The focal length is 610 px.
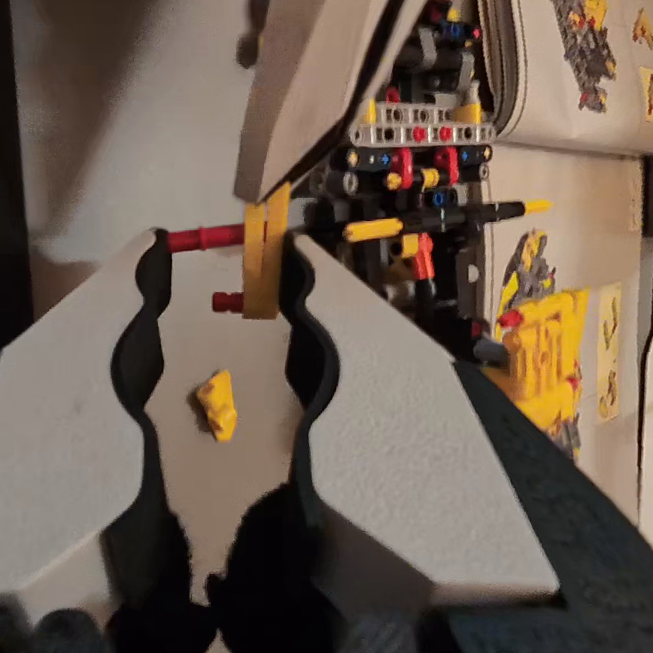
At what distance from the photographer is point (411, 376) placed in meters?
0.095

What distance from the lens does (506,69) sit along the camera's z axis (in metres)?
0.282

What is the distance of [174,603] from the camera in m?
0.196

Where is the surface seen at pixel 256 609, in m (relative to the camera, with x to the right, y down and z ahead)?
(-0.027, 0.096, 0.212)

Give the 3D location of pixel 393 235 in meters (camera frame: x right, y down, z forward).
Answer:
(0.019, -0.031, 0.200)

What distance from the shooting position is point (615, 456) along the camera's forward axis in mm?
440

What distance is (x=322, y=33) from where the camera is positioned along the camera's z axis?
4.06 inches

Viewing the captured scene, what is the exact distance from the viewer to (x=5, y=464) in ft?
0.237

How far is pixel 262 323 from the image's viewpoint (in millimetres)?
215

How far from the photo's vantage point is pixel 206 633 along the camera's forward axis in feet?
0.676

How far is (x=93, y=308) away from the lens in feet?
0.329
